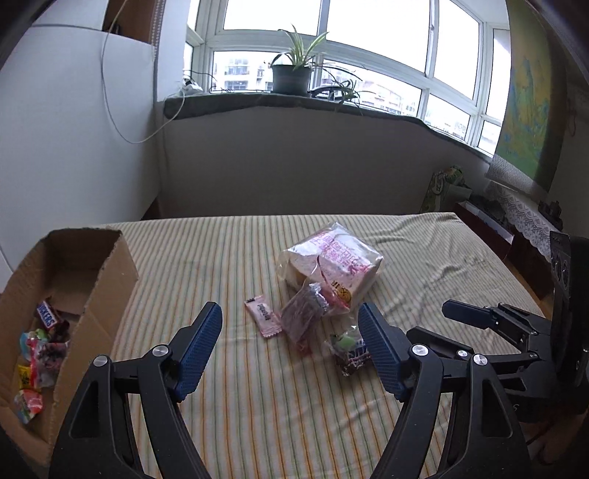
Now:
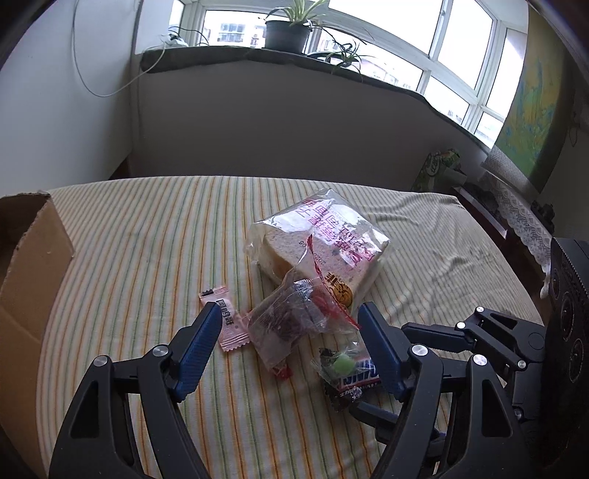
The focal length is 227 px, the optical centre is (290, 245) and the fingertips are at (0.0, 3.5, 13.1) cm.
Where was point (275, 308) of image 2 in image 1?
[298, 302]
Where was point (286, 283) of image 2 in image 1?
[304, 287]
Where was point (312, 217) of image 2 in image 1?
[321, 245]
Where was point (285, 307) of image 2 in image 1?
[304, 300]
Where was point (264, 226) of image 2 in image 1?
[288, 252]
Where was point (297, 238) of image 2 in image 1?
[312, 259]
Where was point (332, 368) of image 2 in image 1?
[338, 345]
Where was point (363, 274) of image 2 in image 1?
[360, 281]
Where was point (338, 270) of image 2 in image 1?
[341, 279]
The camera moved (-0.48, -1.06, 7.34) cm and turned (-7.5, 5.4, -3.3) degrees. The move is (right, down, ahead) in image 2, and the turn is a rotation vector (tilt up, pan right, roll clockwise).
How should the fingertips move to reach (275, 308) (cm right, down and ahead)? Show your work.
Same point in image 1: (298, 302)
Lens distortion: small
With the camera's turn undone = (298, 302) rotated by (7.5, -5.4, 3.3) degrees = (274, 271)
Parallax in y = 271 − 308 = -37 px
Pixels from centre = 271 − 245 = 26 px
Depth = (focal length × move down − pixels from centre × move ahead) / parallax = (227 × (-1.06) − 26 × 7.34) / (-37) = (-240.62 − 190.84) / (-37) = -431.46 / (-37) = 11.7 cm
Right of the camera ≈ -0.8 cm
Down from the camera ≈ 3.4 cm
From the fingertips = (right, down, depth) − fingertips = (-0.8, 3.4, 11.7) − (0.0, 3.5, 13.1) = (-0.8, -0.1, -1.4) cm
Between the fingers? yes
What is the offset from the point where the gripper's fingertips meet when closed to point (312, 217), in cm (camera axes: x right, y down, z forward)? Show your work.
Same point in image 1: (321, 245)
Lens distortion: too large to triangulate
Estimated depth ≈ 17.2 cm
Right of the camera = (x − centre x) × depth / focal length = (312 − 290) × 17.2 / 227 = 1.7 cm
Down from the camera = (y − centre y) × depth / focal length = (217 − 245) × 17.2 / 227 = -2.1 cm
From the fingertips = (right, down, depth) − fingertips = (1.7, -2.1, 17.2) − (0.0, 3.5, 13.1) = (1.7, -5.6, 4.1) cm
Between the fingers? no
